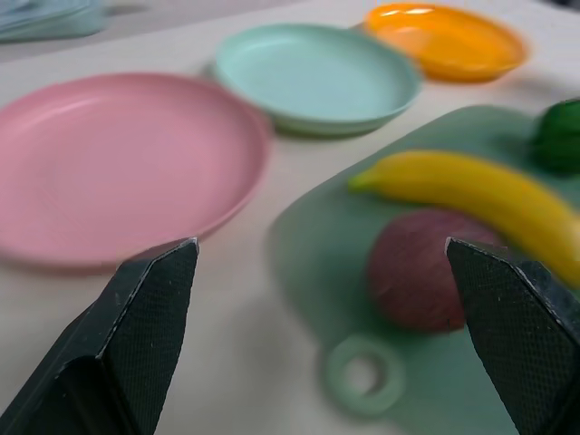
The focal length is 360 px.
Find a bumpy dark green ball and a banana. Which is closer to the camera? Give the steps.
Bumpy dark green ball: at (556, 140), depth ~ 25.9 cm
Banana: at (488, 190), depth ~ 21.7 cm
Compare the depths: 21.7 < 25.9
Closer to the camera: banana
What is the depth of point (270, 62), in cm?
36.5
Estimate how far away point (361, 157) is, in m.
0.28
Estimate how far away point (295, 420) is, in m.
0.15
